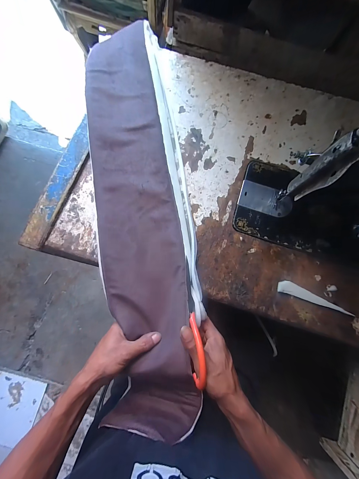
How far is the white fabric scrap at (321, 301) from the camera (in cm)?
38.5
